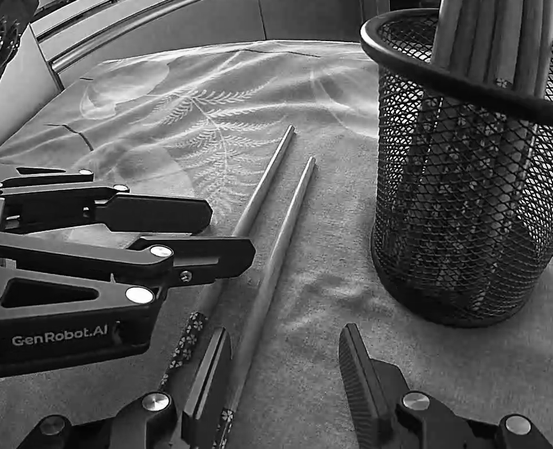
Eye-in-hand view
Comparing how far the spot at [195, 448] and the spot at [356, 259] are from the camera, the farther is the spot at [356, 259].
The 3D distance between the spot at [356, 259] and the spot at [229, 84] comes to 20.8cm.
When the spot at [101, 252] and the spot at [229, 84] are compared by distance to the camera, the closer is the spot at [101, 252].
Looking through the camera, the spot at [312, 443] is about 10.0cm away.
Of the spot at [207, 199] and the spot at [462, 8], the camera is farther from the spot at [207, 199].
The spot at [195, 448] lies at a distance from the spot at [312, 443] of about 5.2cm.
